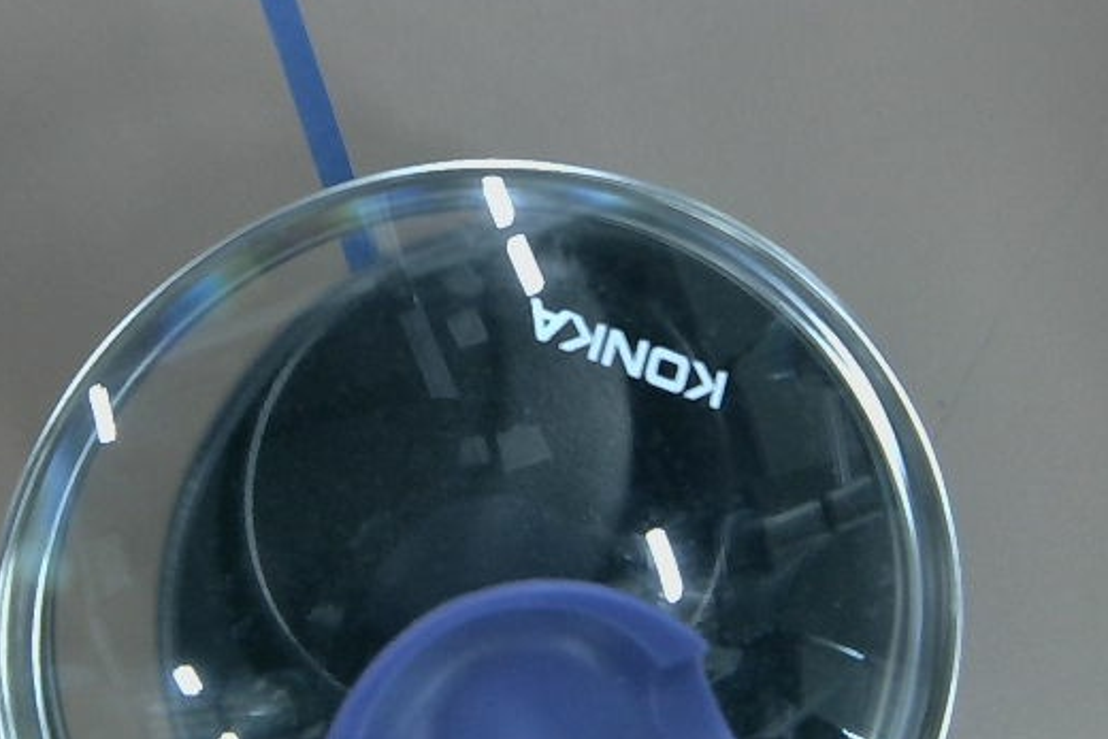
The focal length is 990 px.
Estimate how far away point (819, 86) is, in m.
0.315
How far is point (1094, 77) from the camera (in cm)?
32.9
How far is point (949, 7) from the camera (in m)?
0.320
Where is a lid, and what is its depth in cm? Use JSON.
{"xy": [401, 439], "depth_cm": 23.7}
